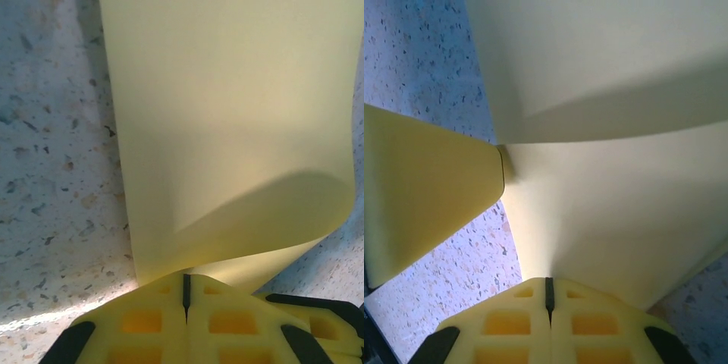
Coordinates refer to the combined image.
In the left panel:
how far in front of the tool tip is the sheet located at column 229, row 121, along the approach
2.0 cm.

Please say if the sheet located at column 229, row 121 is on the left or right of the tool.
Looks like right.

